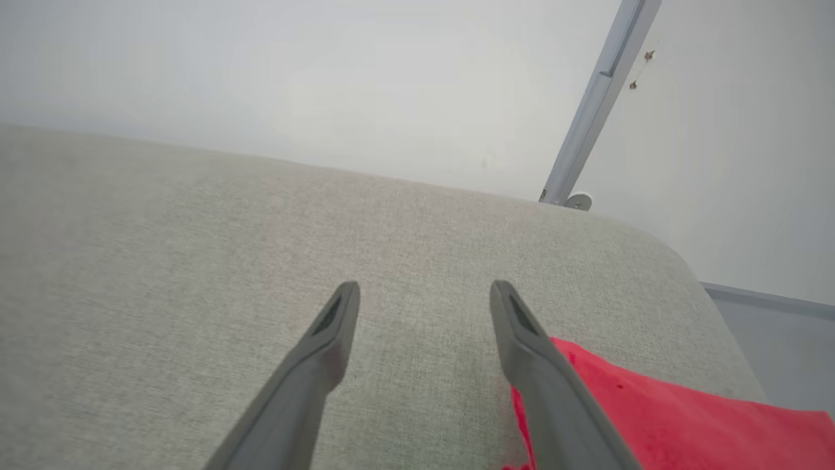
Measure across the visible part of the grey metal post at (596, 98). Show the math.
Physical span ≈ 4.6 cm
Edge pixels: (583, 93), (613, 106)
Span in the image = √((613 - 583)² + (106 - 93)²) = 33 px
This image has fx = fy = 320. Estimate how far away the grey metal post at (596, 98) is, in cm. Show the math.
Distance = focal length × physical span / span in the image = 320 × 4.6 / 33 = 44.6 cm
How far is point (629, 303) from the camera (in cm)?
25.4
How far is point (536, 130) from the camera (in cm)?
46.6
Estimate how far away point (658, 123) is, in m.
0.449
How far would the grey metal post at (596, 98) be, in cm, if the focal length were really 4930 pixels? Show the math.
Distance = focal length × physical span / span in the image = 4930 × 4.6 / 33 = 687.2 cm
